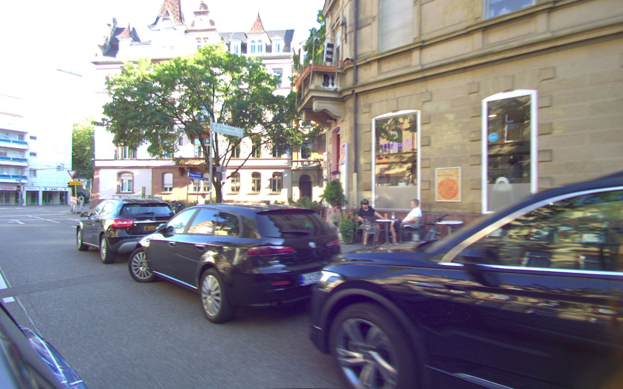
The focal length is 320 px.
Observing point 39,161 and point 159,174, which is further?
point 39,161

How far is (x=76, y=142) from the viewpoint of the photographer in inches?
2629

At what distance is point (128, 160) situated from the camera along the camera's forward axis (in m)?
38.3

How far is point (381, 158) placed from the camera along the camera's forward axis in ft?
34.7

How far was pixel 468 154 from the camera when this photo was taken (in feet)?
26.8

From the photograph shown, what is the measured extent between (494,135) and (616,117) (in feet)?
7.03

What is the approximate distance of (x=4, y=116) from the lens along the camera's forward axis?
172 feet

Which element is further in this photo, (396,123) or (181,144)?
(181,144)

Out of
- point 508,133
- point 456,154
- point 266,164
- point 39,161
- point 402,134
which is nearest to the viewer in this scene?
point 456,154

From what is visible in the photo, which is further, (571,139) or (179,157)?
(179,157)

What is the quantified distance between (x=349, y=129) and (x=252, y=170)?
89.4ft

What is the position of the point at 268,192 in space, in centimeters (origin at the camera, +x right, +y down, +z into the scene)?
(-429, -9, 3646)

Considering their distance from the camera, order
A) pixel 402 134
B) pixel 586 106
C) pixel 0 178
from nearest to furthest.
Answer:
pixel 586 106 → pixel 402 134 → pixel 0 178

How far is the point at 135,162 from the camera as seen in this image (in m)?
37.9

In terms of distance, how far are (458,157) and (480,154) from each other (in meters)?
0.50

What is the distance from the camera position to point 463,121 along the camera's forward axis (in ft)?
26.9

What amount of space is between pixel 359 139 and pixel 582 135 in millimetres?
5382

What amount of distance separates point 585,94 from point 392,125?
5792 millimetres

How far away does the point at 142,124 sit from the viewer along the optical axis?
2214 cm

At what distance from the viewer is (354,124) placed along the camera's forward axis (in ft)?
33.3

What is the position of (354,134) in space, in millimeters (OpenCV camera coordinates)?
(1505, -1806, 10105)

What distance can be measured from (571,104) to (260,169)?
31.5 meters

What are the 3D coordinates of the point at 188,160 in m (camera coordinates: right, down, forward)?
(-13.24, -3.60, 36.12)
